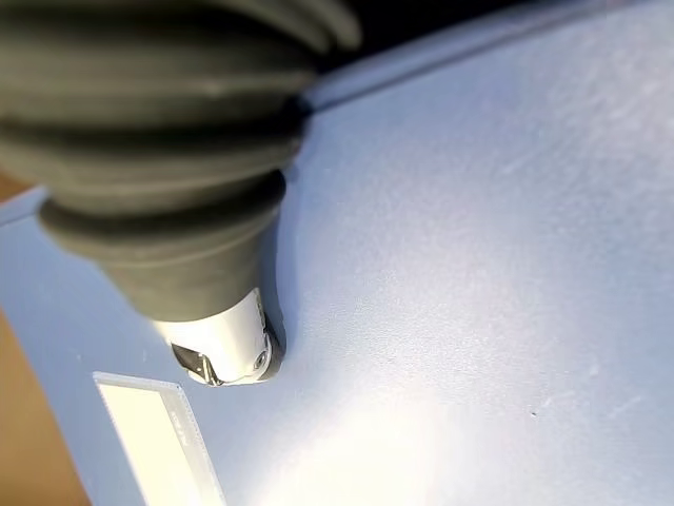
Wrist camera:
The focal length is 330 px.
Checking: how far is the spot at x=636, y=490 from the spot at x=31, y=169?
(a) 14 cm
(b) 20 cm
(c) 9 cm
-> (b)
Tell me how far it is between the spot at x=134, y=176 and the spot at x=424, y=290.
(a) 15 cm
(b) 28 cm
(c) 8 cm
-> (c)
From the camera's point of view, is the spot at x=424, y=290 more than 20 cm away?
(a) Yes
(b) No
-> (b)
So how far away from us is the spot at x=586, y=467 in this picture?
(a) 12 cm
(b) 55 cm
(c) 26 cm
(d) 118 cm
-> (a)
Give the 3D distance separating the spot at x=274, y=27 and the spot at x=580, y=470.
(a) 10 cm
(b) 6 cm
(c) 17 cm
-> (c)
